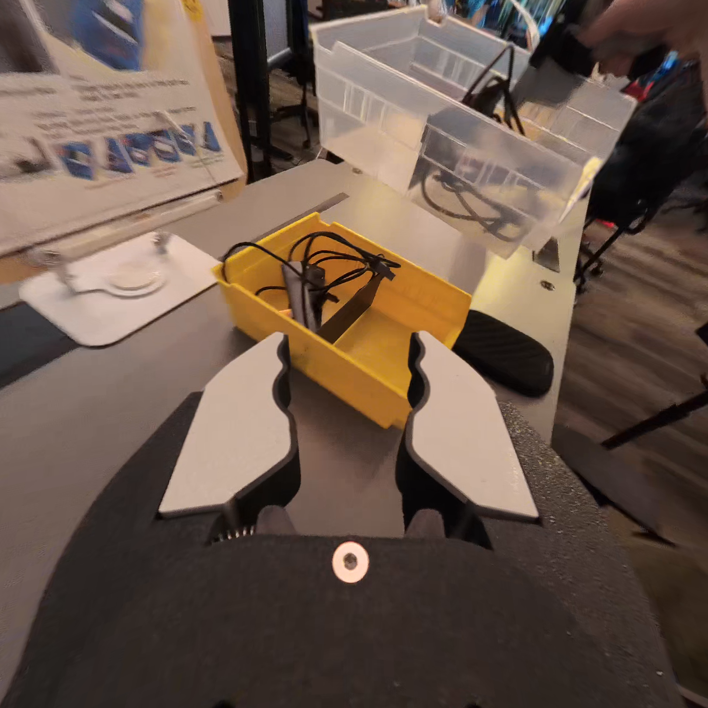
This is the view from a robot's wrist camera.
> If you measured straight from the spot at (354, 683) to the spot at (248, 484) with a ruler, what would you get?
Approximately 1.5 in.
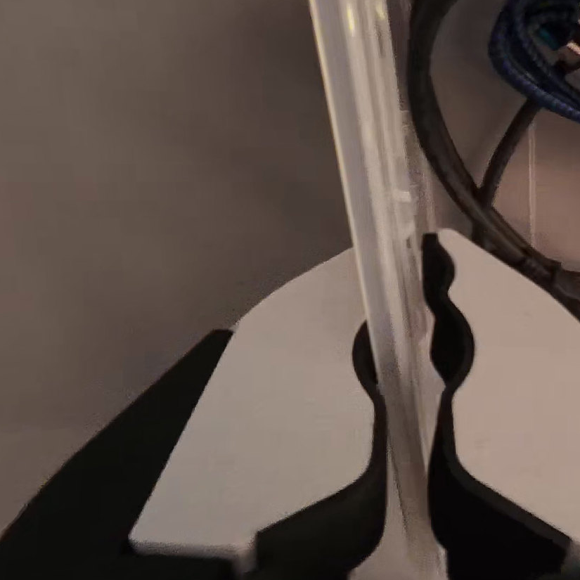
> If you measured straight from the spot at (111, 15) to the spot at (17, 125) with a ruler, what would you get?
Approximately 1.7 in.
